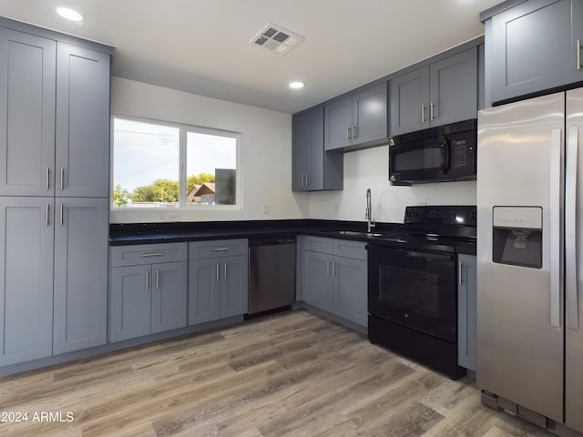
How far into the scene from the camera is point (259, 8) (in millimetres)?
1980

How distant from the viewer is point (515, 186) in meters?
1.73

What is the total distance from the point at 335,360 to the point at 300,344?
388mm

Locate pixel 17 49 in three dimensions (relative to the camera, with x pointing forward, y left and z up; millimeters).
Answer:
(2152, 1915, 1182)

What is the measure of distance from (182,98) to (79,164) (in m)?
1.43

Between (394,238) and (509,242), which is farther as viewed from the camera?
(394,238)

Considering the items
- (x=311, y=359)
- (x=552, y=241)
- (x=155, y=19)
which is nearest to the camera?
(x=552, y=241)

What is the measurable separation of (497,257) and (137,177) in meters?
3.22

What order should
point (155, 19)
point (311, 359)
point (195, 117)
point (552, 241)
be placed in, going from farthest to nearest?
point (195, 117), point (311, 359), point (155, 19), point (552, 241)

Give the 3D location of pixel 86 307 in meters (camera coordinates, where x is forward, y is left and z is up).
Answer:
(2.40, 1.60, -0.69)

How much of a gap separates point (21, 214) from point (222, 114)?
7.29 feet

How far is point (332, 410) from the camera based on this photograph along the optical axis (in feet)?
6.06

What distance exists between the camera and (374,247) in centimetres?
272

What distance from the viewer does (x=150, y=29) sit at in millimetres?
2213

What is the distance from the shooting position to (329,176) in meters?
3.79

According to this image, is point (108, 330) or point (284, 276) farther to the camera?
point (284, 276)

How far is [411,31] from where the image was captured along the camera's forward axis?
221 cm

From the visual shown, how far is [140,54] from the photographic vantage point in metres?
2.57

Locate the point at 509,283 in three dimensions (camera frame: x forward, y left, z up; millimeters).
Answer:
(1759, -1247, -372)

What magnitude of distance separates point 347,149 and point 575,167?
241 centimetres

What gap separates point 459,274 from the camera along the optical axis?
2127 millimetres

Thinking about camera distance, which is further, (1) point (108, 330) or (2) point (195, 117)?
(2) point (195, 117)

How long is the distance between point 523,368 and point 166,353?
251cm
